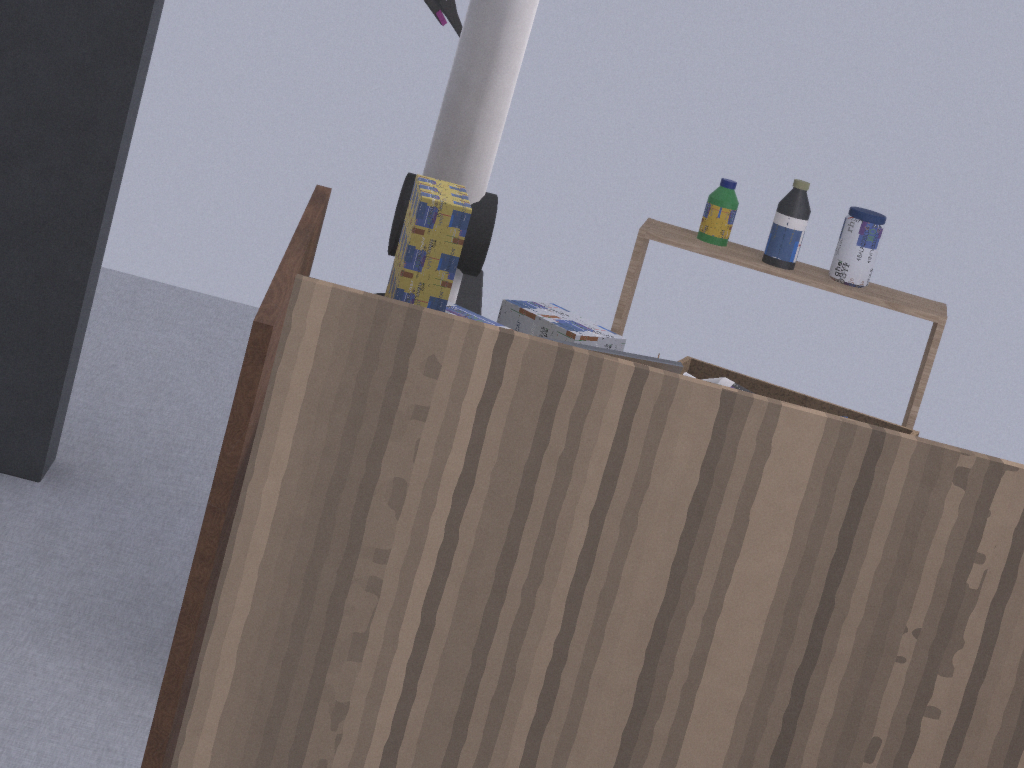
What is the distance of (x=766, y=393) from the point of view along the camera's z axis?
328.8 centimetres

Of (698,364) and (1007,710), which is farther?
(698,364)

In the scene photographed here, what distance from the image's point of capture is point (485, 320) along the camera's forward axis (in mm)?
3205

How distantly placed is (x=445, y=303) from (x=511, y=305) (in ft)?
0.938

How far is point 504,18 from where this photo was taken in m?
3.219

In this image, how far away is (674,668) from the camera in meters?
2.479

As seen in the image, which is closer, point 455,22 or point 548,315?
point 548,315

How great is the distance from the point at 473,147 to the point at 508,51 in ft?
0.410

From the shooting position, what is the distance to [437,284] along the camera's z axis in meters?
3.014

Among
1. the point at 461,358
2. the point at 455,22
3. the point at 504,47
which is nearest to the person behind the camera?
the point at 461,358

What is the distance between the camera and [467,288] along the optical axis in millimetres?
4710

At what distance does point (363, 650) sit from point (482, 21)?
101.9 centimetres

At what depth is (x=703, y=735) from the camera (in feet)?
8.180

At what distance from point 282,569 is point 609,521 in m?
0.302

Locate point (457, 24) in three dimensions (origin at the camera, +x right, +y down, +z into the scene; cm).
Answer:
(-7.6, -50.4, 376.2)

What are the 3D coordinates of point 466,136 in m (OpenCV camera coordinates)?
(-0.055, -0.301, 3.263)

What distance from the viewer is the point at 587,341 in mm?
3229

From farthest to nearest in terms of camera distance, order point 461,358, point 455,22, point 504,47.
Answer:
1. point 455,22
2. point 504,47
3. point 461,358

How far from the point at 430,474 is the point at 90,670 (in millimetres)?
2178

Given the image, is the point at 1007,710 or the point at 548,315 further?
the point at 548,315

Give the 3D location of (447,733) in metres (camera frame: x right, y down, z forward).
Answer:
(-0.060, 0.324, 2.493)

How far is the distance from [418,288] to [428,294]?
0.013 metres

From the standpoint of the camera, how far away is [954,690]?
2.484 meters
